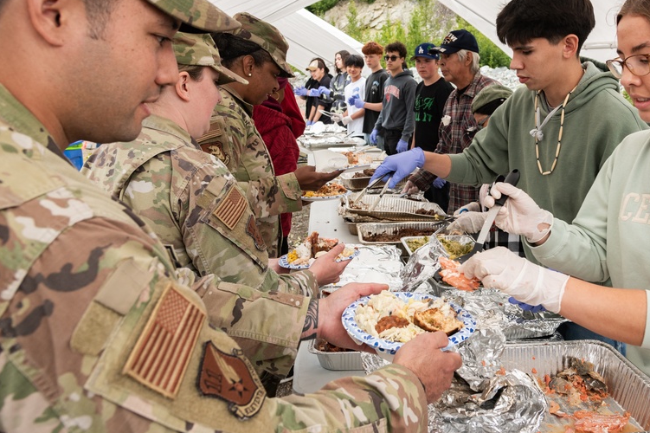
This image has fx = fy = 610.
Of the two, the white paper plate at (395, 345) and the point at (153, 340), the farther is the white paper plate at (395, 345).
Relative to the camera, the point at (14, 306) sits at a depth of 56.4cm.
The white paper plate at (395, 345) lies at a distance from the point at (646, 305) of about 42.8cm.
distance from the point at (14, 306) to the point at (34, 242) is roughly 6.0cm
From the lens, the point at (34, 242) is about 57.8cm away.
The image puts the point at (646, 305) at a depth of 96.5cm.
